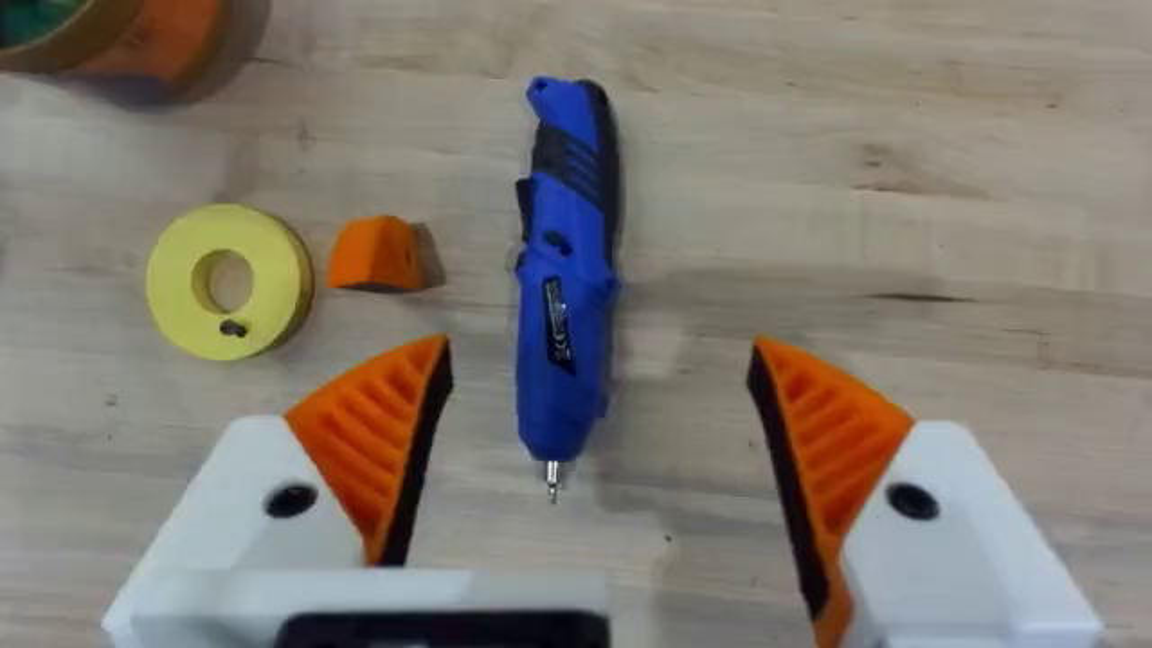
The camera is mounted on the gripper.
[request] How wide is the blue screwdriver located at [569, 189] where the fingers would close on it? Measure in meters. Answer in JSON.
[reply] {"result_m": 0.051}
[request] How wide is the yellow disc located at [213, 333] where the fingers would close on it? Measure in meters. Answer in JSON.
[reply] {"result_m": 0.092}
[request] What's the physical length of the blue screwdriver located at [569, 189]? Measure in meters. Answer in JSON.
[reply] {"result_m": 0.205}
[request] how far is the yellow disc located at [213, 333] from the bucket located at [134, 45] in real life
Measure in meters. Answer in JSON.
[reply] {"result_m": 0.153}
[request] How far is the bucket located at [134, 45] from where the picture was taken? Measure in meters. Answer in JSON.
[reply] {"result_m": 0.326}
